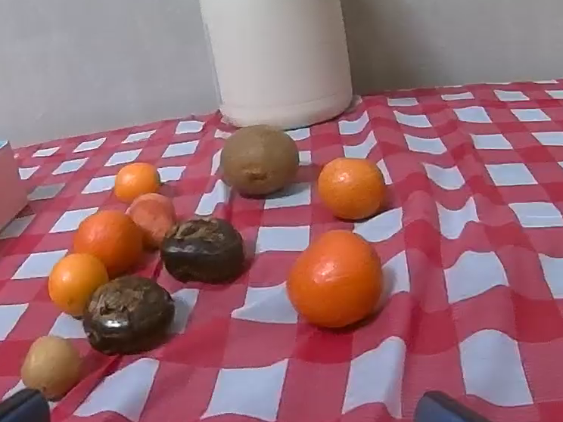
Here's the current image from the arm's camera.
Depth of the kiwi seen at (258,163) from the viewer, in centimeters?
35 centimeters
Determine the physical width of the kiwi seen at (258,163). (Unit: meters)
0.05 meters
